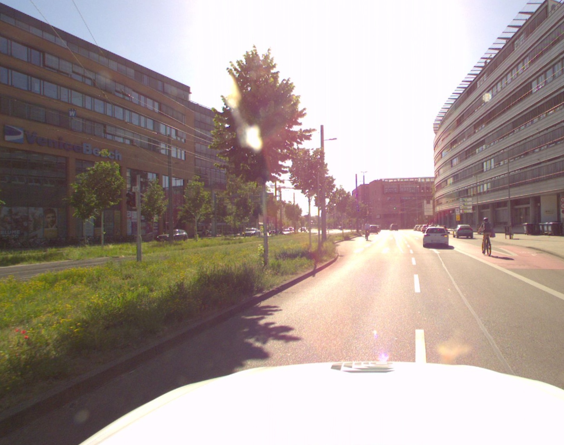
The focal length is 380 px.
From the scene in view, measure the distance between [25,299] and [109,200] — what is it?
21.5 m

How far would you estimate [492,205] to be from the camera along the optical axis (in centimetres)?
5025

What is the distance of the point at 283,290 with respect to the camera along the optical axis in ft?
28.3

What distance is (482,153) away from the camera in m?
52.1

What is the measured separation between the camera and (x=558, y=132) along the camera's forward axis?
32444 mm

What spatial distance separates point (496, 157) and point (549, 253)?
34126 millimetres

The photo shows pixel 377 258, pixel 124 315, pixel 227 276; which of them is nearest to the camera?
pixel 124 315

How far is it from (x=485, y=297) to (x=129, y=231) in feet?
191

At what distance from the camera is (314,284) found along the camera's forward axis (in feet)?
30.9

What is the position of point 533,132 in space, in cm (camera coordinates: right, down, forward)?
(2767, -979, 3702)

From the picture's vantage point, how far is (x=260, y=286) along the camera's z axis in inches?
328

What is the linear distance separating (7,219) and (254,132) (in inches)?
1757

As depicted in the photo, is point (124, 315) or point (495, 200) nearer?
point (124, 315)

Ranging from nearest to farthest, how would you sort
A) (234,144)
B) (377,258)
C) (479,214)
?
(234,144) < (377,258) < (479,214)

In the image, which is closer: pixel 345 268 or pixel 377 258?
pixel 345 268

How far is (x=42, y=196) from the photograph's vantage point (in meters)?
49.0

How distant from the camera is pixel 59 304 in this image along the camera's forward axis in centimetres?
795

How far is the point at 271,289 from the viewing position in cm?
815

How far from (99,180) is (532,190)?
4071cm

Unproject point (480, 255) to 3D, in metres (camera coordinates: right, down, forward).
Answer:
(9.56, 1.59, 16.77)

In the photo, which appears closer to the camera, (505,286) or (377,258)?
(505,286)

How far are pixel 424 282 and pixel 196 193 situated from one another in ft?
103

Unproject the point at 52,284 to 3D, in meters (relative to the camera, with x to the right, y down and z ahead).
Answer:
(-5.34, 1.48, 10.49)
